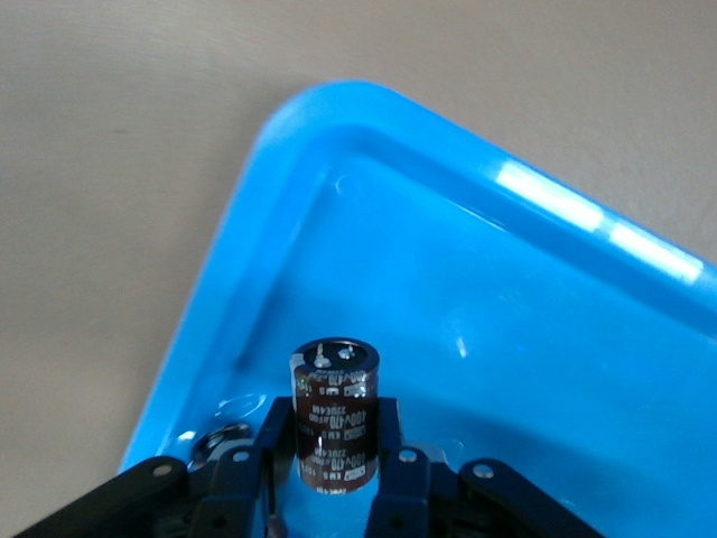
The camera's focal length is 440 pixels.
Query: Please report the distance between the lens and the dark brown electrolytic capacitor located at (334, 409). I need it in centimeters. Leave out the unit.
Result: 13.8
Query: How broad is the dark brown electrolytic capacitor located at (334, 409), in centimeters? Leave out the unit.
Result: 2.8
